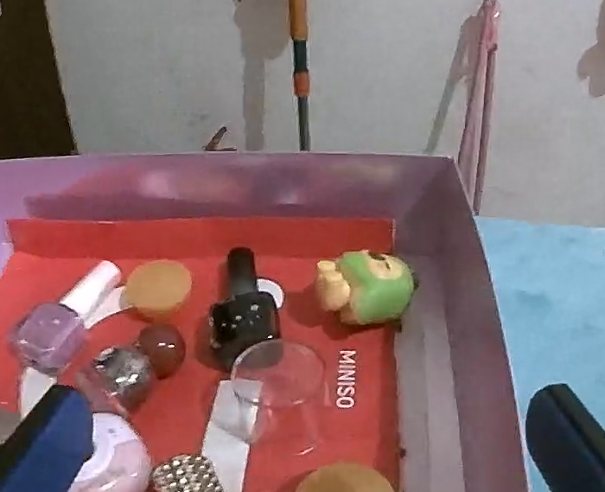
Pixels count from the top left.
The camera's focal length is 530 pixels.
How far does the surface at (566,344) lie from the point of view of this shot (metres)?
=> ~0.253 metres
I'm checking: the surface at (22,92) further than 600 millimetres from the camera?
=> yes
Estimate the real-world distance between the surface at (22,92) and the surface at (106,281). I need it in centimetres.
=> ~110.3 centimetres
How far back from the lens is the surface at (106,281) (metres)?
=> ~0.291 metres
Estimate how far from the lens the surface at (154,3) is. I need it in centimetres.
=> ~111.4 centimetres
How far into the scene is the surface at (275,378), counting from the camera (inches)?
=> ~8.2 inches
